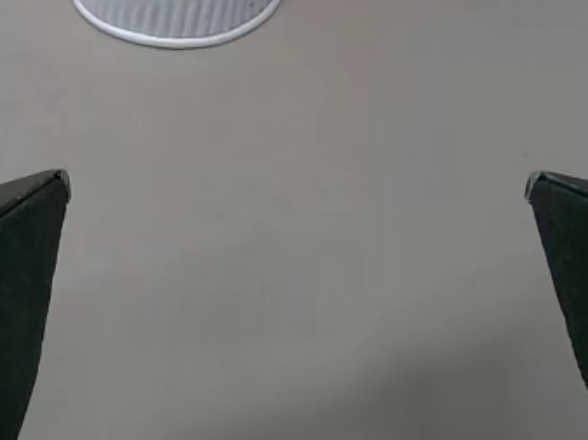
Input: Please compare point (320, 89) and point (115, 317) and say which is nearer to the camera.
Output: Point (115, 317)
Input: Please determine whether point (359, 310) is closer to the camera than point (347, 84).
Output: Yes
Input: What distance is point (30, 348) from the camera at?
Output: 8cm
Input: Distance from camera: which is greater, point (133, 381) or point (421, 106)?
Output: Point (421, 106)
